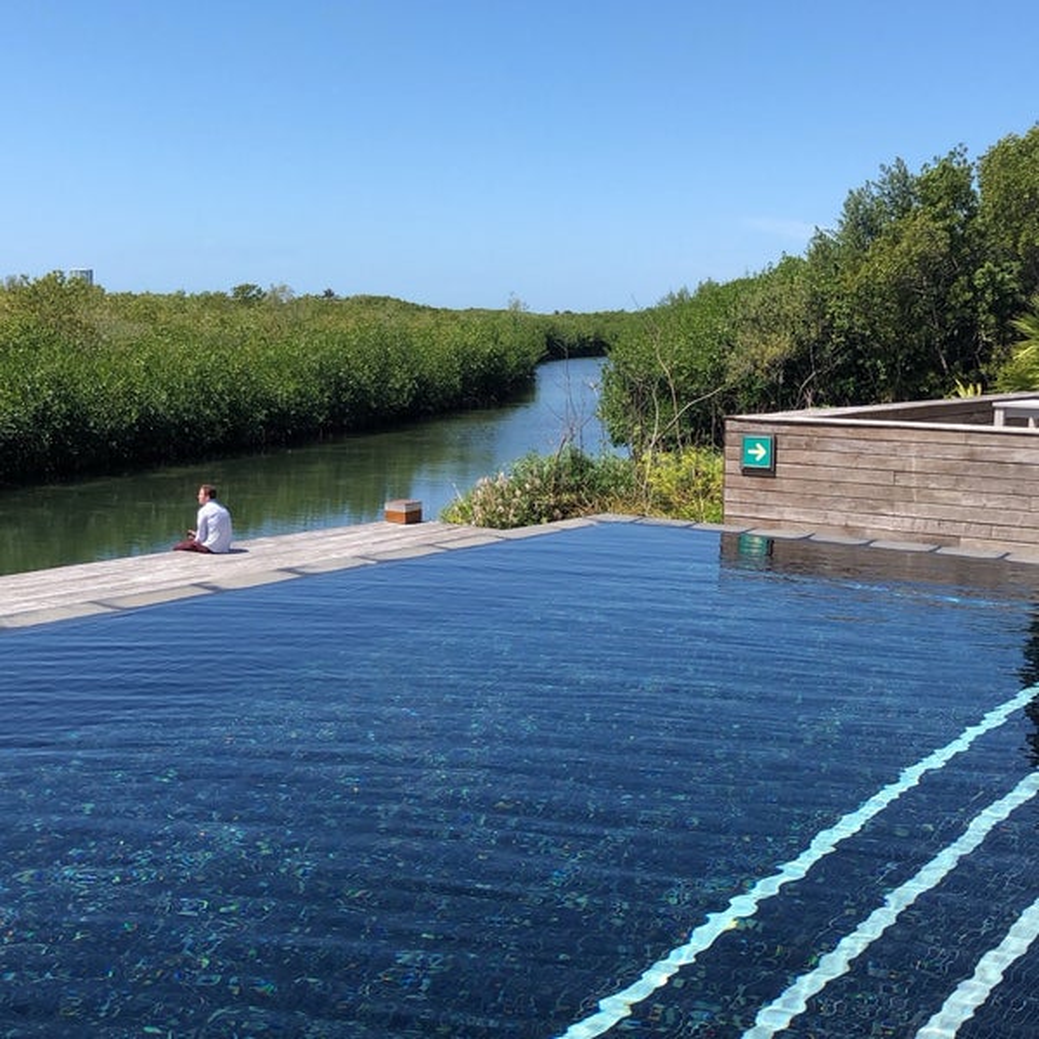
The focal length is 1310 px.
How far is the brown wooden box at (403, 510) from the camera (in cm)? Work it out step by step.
Opposite edges: (383, 512), (422, 512)
Physical span ~ 41.5 cm
Apparent span = 422 - 383 = 39 px
Depth = focal length * physical span / apparent span = 1310 * 41.5 / 39 = 1394.0 cm
